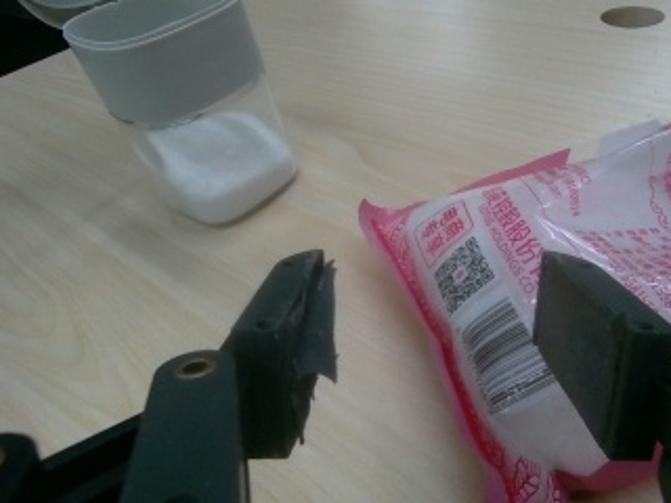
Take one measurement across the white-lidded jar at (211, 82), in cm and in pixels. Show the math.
Real size ≈ 7.2 cm
Edges: (132, 130), (258, 54)
Size in pixels = √((258 - 132)² + (130 - 54)²) = 147 px
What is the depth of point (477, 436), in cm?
13.7
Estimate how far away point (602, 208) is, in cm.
15.0
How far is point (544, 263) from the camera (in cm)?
9.4
